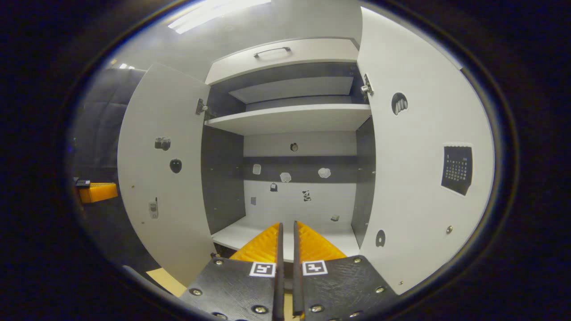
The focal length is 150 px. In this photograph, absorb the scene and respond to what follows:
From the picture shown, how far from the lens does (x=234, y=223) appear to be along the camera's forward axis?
22.71 inches

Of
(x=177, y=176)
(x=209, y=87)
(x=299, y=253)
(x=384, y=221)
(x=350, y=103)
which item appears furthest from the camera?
(x=350, y=103)

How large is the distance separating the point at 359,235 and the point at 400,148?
0.383 meters

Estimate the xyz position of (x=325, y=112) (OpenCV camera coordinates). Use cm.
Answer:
(9.7, -14.7, 32.6)

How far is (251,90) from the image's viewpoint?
18.94 inches

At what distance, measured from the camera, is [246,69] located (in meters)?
0.334

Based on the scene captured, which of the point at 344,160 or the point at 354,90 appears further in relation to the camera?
the point at 344,160

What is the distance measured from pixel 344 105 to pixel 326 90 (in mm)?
264

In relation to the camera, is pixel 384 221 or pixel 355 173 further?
pixel 355 173

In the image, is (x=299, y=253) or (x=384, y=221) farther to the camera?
(x=384, y=221)

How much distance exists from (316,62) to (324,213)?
2.047 ft

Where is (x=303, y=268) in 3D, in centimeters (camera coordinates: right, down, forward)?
(1.0, 7.0, 6.2)

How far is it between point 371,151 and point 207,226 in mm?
594

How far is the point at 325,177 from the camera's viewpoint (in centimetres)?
55.7

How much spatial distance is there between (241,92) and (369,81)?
0.465 meters

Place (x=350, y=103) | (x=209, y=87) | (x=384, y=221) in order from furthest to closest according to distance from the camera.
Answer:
1. (x=350, y=103)
2. (x=209, y=87)
3. (x=384, y=221)

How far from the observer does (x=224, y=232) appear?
1.588 feet

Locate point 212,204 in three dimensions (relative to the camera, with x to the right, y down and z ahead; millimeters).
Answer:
(-272, 168, 457)

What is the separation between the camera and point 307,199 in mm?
576

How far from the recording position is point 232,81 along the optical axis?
15.32 inches

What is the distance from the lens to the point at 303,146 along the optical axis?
1.885 feet

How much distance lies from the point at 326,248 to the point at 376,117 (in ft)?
0.961

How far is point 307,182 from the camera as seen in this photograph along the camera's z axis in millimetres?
575
